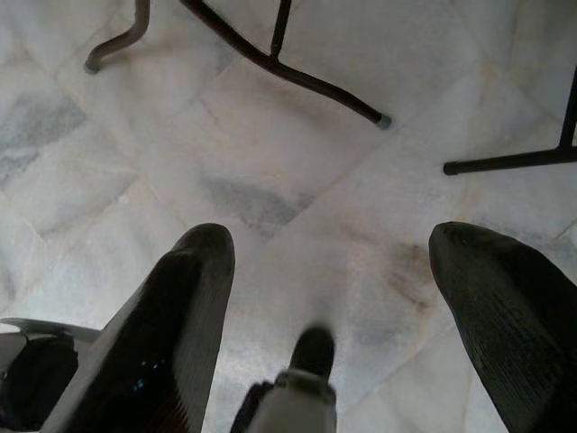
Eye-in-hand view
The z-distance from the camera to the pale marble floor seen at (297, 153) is 69.0 centimeters.
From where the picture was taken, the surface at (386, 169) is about 66.7 centimeters away.
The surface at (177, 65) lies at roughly 75.4 centimeters from the camera.
